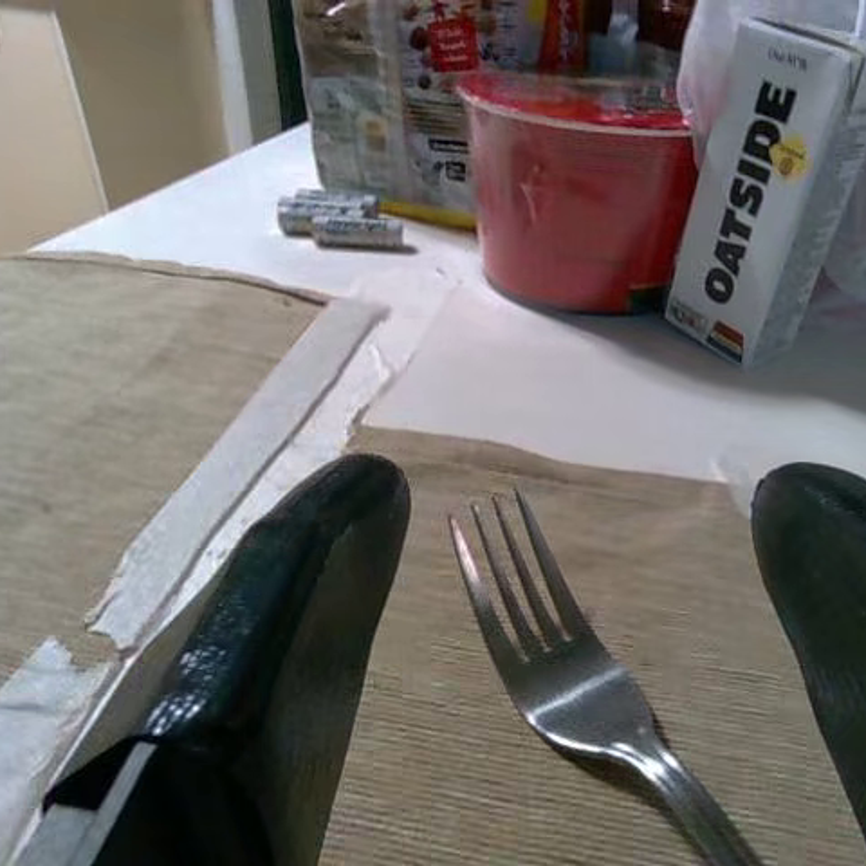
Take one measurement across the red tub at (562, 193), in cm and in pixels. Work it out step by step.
Physical size ≈ 9.3 cm
Edge pixels: (474, 188), (690, 201)
Apparent size = sqrt((690 - 474)^2 + (201 - 188)^2) = 216 px
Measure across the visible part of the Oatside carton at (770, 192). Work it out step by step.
Physical size ≈ 5.2 cm
Edge pixels: (700, 174), (842, 211)
Apparent size = sqrt((842 - 700)^2 + (211 - 174)^2) = 147 px
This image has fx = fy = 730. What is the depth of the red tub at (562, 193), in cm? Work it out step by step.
Distance from the camera = focal length * physical size / apparent size = 730 * 9.3 / 216 = 31.4 cm
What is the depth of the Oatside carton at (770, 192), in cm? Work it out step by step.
Distance from the camera = focal length * physical size / apparent size = 730 * 5.2 / 147 = 25.8 cm
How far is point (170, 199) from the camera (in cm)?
40.4
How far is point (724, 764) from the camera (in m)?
0.15
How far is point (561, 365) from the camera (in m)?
0.28
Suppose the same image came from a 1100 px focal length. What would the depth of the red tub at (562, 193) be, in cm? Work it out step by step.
Distance from the camera = focal length * physical size / apparent size = 1100 * 9.3 / 216 = 47.4 cm
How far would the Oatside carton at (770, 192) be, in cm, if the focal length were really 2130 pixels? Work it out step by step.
Distance from the camera = focal length * physical size / apparent size = 2130 * 5.2 / 147 = 75.3 cm
